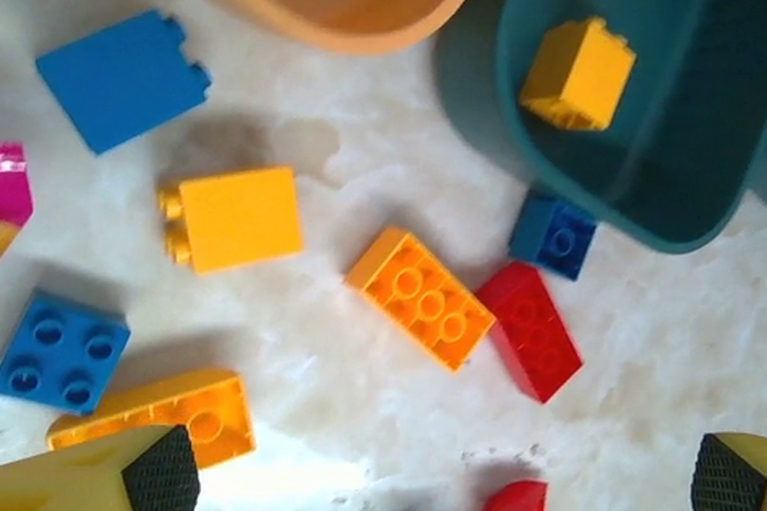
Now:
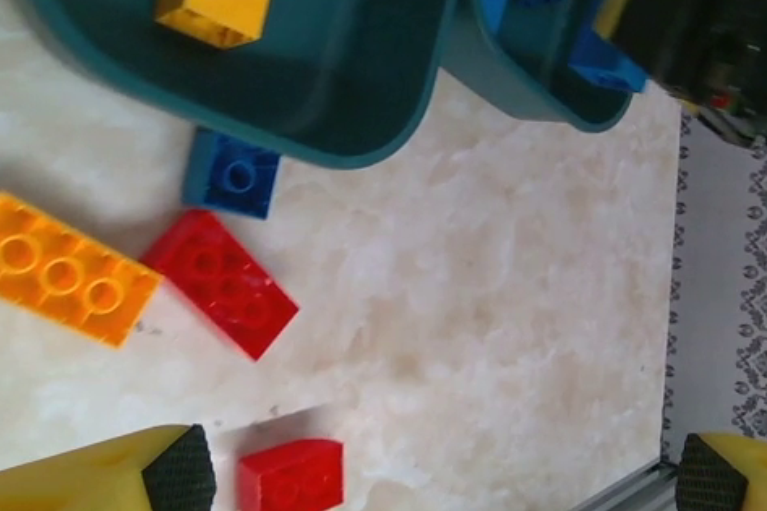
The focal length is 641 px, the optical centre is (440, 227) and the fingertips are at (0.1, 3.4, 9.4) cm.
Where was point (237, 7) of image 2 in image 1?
[597, 98]
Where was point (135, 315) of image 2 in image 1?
[470, 347]
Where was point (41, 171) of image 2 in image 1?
[418, 215]
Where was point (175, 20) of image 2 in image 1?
[539, 102]
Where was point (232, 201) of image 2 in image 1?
[555, 262]
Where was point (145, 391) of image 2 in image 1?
[448, 409]
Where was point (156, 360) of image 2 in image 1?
[462, 385]
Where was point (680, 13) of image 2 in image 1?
out of view
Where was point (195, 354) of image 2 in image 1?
[489, 386]
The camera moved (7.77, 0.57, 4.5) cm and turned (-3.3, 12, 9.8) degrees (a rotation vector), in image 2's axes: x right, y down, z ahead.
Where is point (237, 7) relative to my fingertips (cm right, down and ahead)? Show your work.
Same point in image 1: (597, 98)
Lens distortion: small
Corrected for the turn = (597, 98) rotated by (3.3, -12, -9.8) degrees = (435, 50)
Shift in x = 435 - 237 = 198 px
Pixels from centre = 435 - 440 = -5 px
Depth = (focal length × move right - pixels from centre × move ahead) / shift = (641 × 7.77 - (-5) × 4.5) / 198 = (4980.57 - (-22.5)) / 198 = 5003.07 / 198 = 25.3 cm
Right of the camera = (x - centre x) × depth / focal length = (237 - 440) × 25.3 / 641 = -8.0 cm
Down from the camera = (y - centre y) × depth / focal length = (7 - 227) × 25.3 / 641 = -8.7 cm
Offset = (right, down, depth) - fingertips = (-8.0, -8.7, 25.3) - (0.1, 3.4, 9.4) = (-8.1, -12.1, 15.9) cm
Between the fingers? no
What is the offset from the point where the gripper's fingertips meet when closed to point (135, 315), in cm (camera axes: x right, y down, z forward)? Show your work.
Same point in image 1: (470, 347)
Lens distortion: small
Corrected for the turn = (470, 347) rotated by (3.3, -12, -9.8) degrees = (353, 315)
Shift in x = 353 - 135 = 218 px
Pixels from centre = 353 - 440 = -87 px
Depth = (focal length × move right - pixels from centre × move ahead) / shift = (641 × 7.77 - (-87) × 4.5) / 218 = (4980.57 - (-391.5)) / 218 = 5372.07 / 218 = 24.6 cm
Right of the camera = (x - centre x) × depth / focal length = (135 - 440) × 24.6 / 641 = -11.7 cm
Down from the camera = (y - centre y) × depth / focal length = (315 - 227) × 24.6 / 641 = 3.4 cm
Offset = (right, down, depth) - fingertips = (-11.7, 3.4, 24.6) - (0.1, 3.4, 9.4) = (-11.8, 0.0, 15.2) cm
Between the fingers? no
